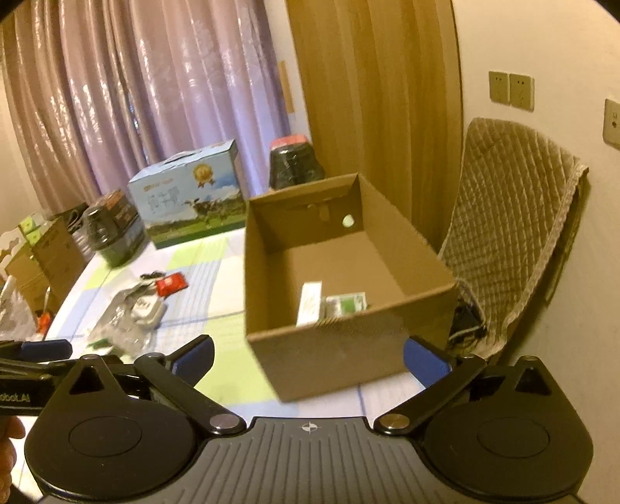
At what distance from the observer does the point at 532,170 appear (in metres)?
0.487

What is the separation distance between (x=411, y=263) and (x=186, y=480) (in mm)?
377

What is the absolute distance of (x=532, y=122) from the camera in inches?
18.83

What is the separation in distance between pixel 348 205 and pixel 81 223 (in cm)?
161.5

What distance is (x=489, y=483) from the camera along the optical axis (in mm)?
33

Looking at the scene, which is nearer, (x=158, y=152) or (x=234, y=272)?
(x=234, y=272)

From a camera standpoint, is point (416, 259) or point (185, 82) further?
point (185, 82)

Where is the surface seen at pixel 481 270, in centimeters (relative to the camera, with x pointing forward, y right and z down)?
(74.8, 50.5, 0.5)

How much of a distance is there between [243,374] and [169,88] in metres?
1.542

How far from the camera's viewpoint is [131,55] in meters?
1.030

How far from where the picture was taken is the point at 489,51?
0.502 meters

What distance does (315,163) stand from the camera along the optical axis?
0.608m

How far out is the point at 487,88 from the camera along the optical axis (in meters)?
0.585

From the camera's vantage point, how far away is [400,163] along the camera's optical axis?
0.832 meters

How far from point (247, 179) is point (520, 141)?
4.503ft

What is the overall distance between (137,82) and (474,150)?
5.297 ft

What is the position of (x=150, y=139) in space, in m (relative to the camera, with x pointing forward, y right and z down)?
(1.327, -0.874, -0.711)

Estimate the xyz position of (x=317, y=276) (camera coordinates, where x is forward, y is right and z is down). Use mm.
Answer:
(518, 16, 15)

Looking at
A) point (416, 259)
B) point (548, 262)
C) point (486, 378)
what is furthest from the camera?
point (548, 262)

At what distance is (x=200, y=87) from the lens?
48.69 inches

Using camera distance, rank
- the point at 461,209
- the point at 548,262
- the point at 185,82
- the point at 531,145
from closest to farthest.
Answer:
the point at 531,145 < the point at 548,262 < the point at 461,209 < the point at 185,82

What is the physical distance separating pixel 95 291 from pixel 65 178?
146.6 cm

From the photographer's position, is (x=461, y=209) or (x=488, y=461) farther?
(x=461, y=209)
